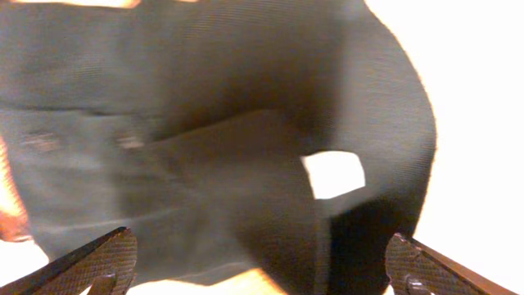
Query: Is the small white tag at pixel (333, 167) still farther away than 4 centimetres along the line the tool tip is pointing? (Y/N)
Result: Y.
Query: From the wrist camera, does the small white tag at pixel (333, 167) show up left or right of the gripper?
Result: Right.
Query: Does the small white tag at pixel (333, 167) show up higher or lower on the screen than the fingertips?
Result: Higher.
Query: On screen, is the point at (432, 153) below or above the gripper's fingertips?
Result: Above.
